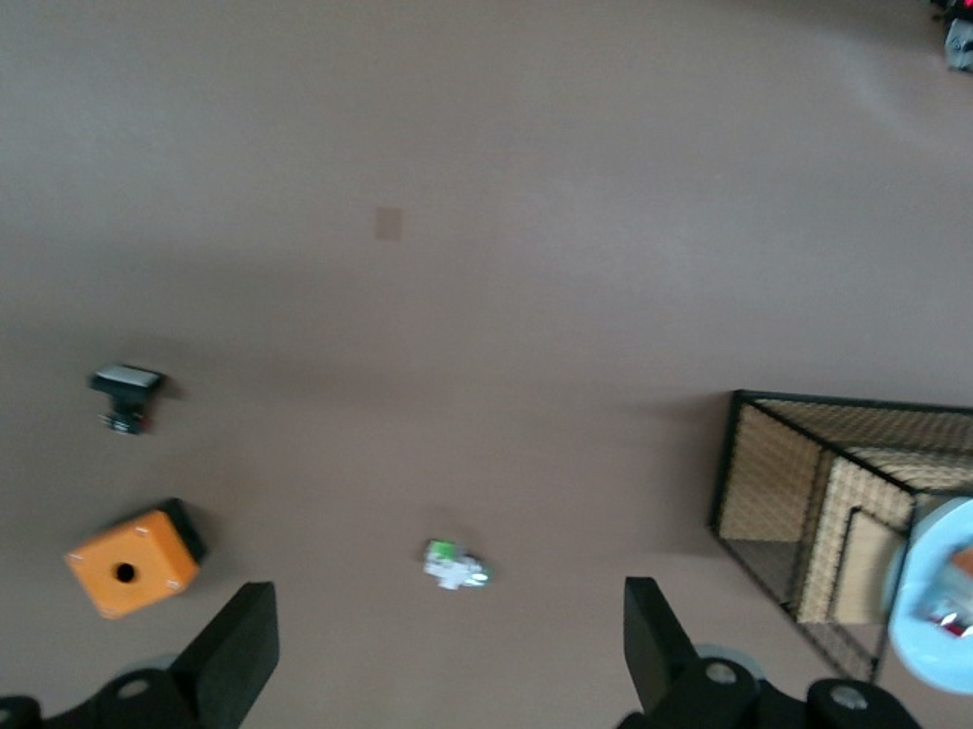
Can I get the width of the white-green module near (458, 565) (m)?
0.042 m
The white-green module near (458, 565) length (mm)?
67 mm
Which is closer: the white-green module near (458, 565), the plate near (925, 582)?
the plate
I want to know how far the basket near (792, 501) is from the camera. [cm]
52.1 cm
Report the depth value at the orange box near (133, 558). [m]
0.532 m
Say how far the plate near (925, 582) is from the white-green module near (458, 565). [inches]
15.8 in
